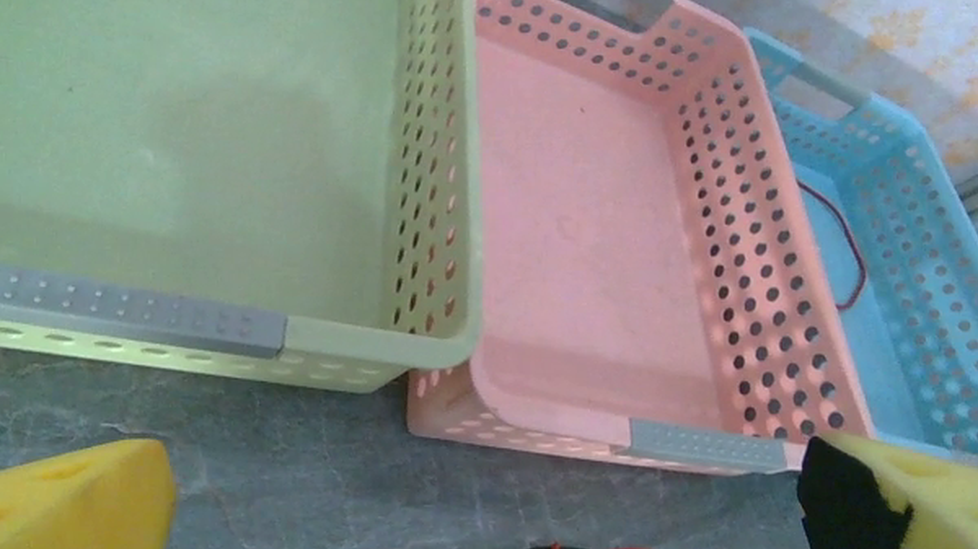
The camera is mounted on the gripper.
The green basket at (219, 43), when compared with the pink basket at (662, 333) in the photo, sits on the left.
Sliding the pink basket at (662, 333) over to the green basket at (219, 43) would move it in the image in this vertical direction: up.
